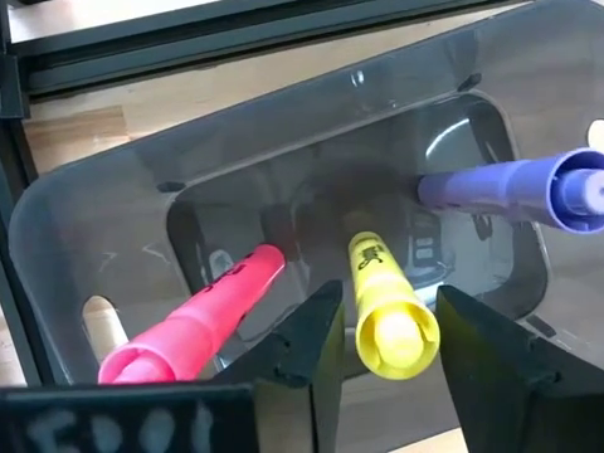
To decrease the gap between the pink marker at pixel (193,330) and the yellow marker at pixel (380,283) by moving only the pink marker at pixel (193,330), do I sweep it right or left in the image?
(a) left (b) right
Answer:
b
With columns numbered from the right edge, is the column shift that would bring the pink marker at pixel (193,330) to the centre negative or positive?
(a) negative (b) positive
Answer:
a
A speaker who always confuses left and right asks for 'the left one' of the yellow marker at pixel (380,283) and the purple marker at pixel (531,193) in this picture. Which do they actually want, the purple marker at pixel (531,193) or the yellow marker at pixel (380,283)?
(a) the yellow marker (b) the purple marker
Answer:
b
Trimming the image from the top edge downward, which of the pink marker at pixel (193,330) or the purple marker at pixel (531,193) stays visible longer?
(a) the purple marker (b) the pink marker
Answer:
b
